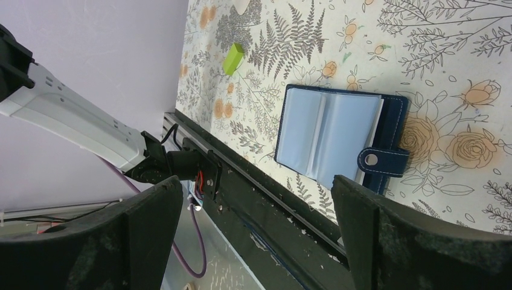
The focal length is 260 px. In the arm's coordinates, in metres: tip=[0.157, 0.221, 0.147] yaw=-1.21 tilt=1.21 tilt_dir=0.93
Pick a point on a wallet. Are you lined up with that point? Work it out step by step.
Wallet: at (328, 147)
Going straight down, the gripper lands at: (369, 172)
Offset right in the image ~ -0.058 m
Offset up in the image ~ 0.023 m
Image right, in the arm's axes = (cos(yaw), sin(yaw)) = (cos(-1.21), sin(-1.21)) = (0.353, -0.936)
Image up, in the arm's axes = (-sin(yaw), cos(yaw)) = (0.936, 0.353)
Move = offset right * image right + offset up * image up = -0.058 * (0.353, -0.936) + 0.023 * (0.936, 0.353) = (0.001, 0.062) m
New position = tip + move = (0.157, 0.221) + (0.001, 0.062) = (0.158, 0.283) m
Distance to move = sqrt(0.001**2 + 0.062**2) = 0.062 m
Lined up (within 0.02 m)? 0.062 >= 0.02, so no
